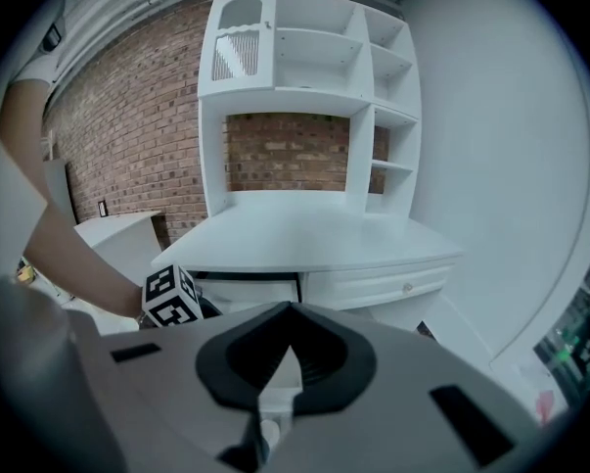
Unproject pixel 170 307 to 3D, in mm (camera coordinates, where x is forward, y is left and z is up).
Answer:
(152, 163, -95)

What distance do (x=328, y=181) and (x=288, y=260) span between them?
2.251ft

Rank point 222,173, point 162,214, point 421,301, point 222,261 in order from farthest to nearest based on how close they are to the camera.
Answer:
point 162,214
point 222,173
point 421,301
point 222,261

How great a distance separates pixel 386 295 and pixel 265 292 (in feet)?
1.190

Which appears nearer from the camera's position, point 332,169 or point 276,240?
point 276,240

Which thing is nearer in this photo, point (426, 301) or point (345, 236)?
point (345, 236)

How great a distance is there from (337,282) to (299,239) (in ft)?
0.521

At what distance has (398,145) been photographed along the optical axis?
2.061ft

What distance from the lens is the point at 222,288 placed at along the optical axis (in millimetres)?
428

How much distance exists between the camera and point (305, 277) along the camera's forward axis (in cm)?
33.2

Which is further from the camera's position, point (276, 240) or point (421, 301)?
point (421, 301)

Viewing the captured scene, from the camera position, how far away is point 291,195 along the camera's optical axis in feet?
2.656

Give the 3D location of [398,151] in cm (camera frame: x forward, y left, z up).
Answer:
(64.0, -56.8, 46.4)

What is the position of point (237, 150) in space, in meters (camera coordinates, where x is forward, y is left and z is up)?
(0.733, 0.327, 0.484)

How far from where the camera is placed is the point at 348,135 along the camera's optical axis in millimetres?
736

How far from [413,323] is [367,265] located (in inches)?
23.02

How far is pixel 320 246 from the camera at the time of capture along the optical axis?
391mm

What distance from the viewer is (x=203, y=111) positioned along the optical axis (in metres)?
0.416

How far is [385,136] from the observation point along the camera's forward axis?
73.3 cm

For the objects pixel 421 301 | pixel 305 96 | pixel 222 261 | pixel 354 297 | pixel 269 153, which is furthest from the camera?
pixel 269 153

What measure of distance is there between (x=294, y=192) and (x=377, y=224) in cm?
46.9

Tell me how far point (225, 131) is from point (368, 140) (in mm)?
741

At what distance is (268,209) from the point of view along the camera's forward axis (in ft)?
2.309
